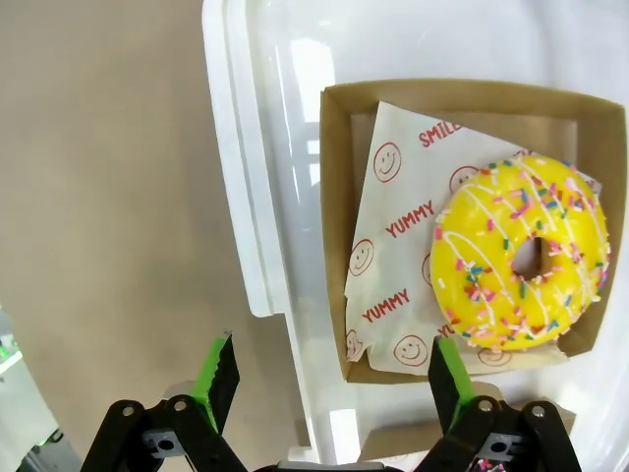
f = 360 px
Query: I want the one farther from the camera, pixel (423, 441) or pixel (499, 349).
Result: My answer is pixel (423, 441).
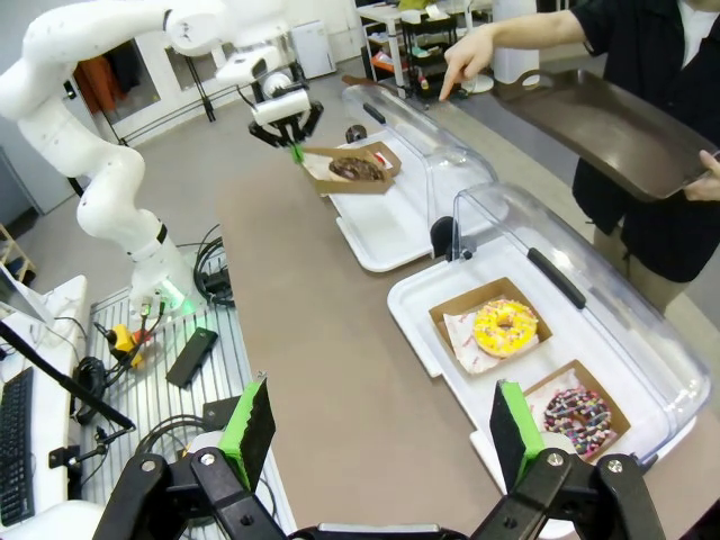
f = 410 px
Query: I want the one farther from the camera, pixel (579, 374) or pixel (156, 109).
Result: My answer is pixel (156, 109).
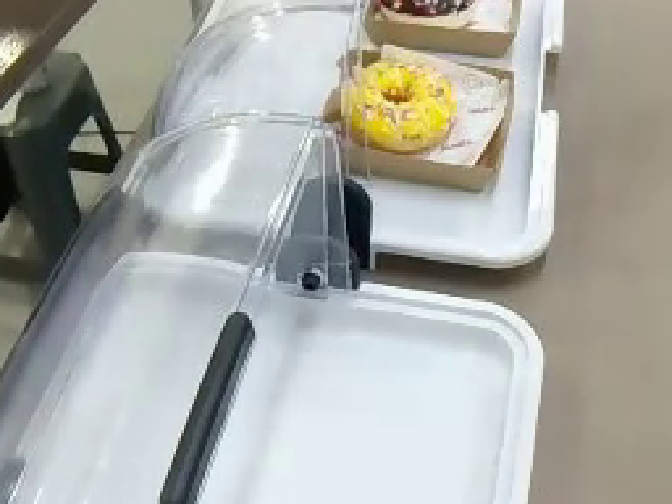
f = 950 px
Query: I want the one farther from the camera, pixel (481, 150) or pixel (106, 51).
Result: My answer is pixel (106, 51).
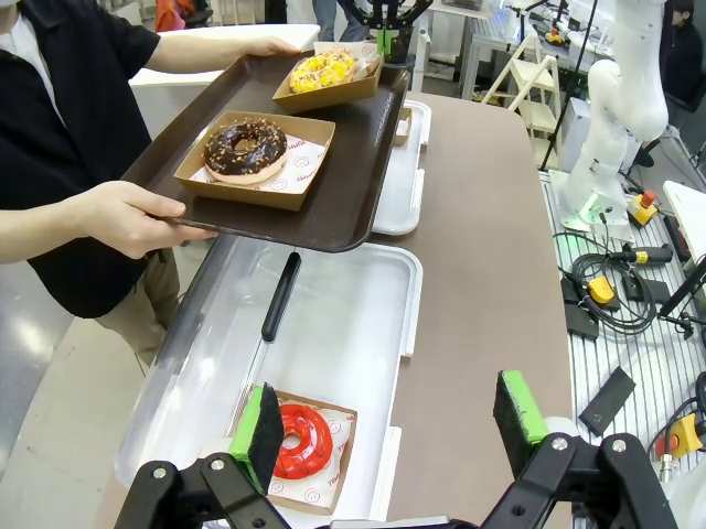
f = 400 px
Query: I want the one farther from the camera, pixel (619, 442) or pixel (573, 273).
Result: My answer is pixel (573, 273).
